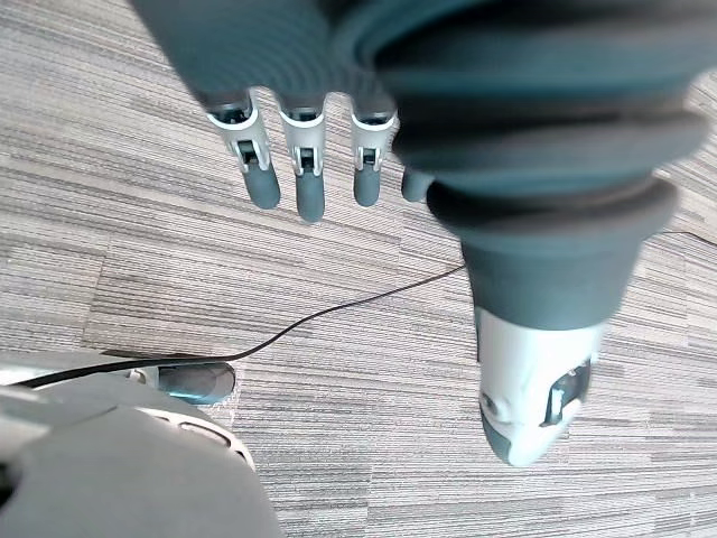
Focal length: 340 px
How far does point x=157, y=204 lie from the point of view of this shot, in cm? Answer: About 54.0 centimetres.
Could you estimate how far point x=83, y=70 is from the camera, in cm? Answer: About 52.7 centimetres.
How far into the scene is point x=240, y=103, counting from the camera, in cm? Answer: About 11.0 centimetres.
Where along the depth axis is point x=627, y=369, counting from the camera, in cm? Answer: About 86.9 centimetres.
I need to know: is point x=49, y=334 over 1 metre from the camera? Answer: No.
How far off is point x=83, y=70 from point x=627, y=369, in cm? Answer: About 129.0 centimetres.
